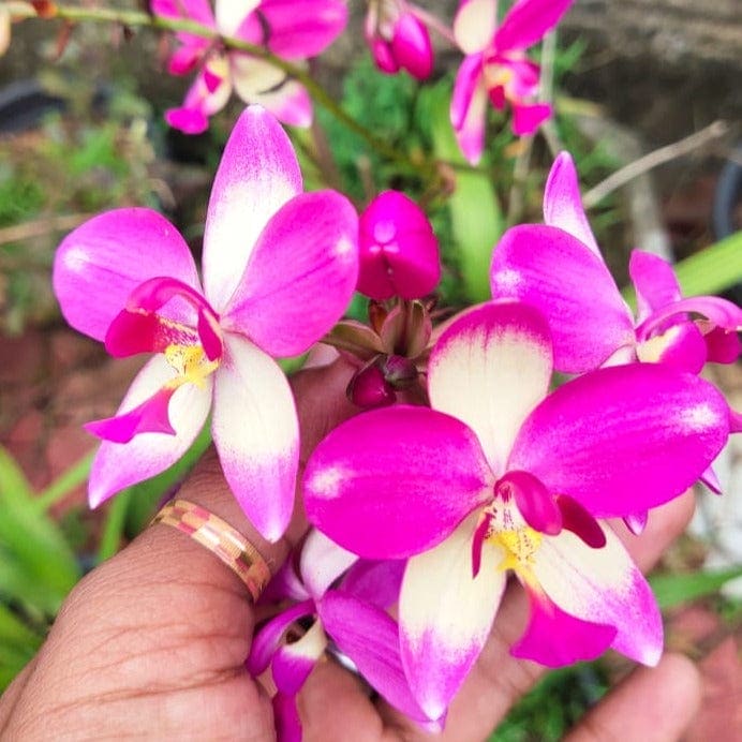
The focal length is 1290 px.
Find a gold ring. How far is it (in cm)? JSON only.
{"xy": [218, 542], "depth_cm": 21.6}
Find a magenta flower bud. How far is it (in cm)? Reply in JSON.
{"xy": [397, 249], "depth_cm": 16.9}
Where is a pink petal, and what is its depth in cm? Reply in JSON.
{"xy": [624, 436], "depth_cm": 17.6}
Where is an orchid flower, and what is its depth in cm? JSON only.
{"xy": [214, 322], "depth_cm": 18.1}
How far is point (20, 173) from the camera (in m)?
0.373
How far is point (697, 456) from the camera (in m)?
0.176
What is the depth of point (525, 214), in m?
0.357
